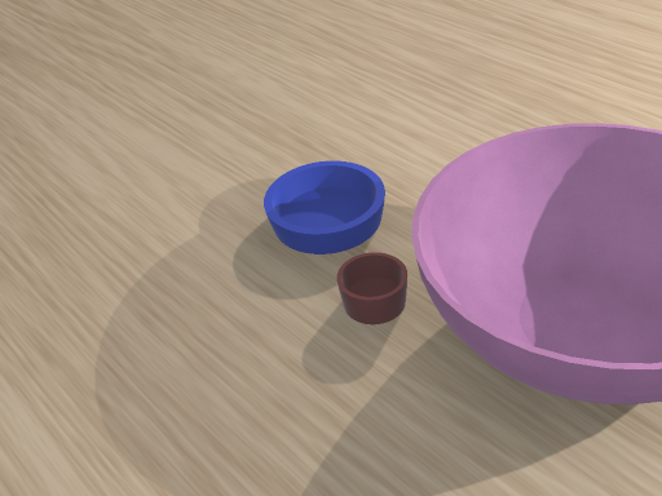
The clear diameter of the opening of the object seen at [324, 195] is 0.06 m.
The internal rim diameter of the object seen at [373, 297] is 0.03 m.
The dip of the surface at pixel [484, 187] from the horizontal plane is 70 degrees.
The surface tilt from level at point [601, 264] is 12 degrees.
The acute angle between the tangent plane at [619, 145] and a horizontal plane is 81 degrees.
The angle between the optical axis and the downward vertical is 50 degrees.
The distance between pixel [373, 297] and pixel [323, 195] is 0.11 m.
